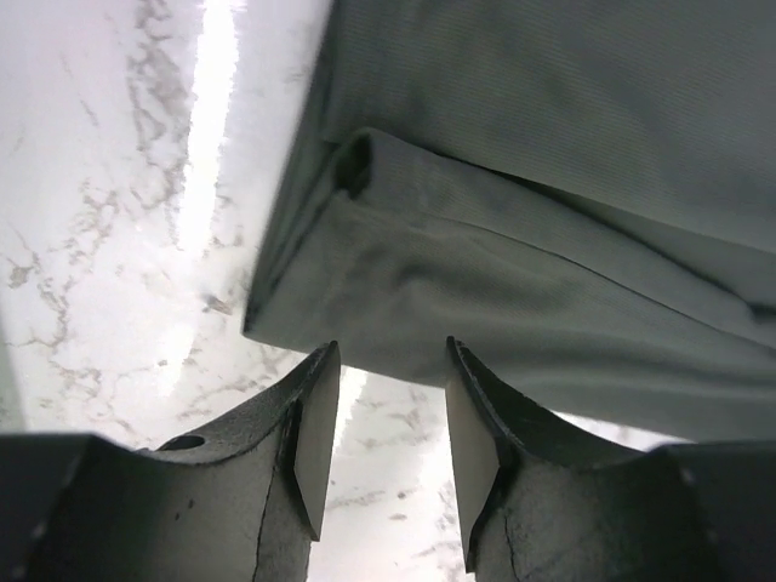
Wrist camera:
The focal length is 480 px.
| the grey cloth at pixel (597, 247) approach depth from fingertips | 0.060m |
| required lateral move for the grey cloth at pixel (597, 247) | Right |
